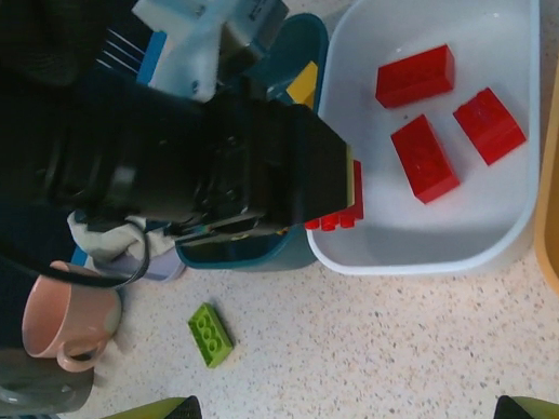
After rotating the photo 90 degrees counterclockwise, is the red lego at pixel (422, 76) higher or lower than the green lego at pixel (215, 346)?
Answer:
higher
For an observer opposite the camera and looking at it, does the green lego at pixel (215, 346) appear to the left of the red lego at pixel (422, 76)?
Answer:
no
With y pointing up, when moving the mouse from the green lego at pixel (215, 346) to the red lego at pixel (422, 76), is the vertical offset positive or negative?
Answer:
positive
